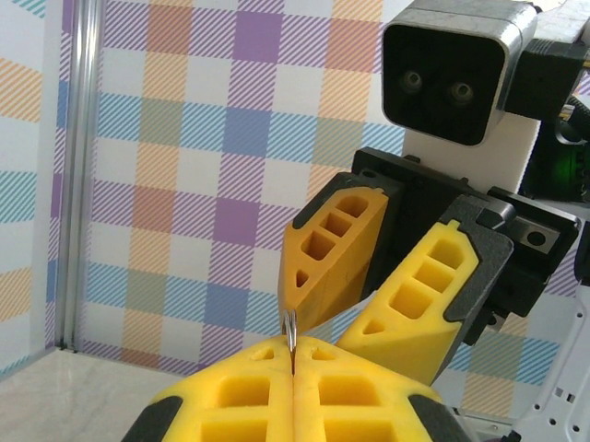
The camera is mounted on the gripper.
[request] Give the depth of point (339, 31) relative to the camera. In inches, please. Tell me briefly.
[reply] Estimated at 25.7 inches.
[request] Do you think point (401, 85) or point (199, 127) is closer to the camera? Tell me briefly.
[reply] Looks like point (401, 85).
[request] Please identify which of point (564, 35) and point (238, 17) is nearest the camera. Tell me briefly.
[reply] That's point (564, 35).
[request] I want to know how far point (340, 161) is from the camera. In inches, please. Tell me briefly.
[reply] Roughly 26.8 inches from the viewpoint.
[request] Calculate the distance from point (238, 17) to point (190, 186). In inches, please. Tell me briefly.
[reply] roughly 13.1 inches
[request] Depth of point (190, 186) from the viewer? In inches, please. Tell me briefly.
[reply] 28.5 inches from the camera.
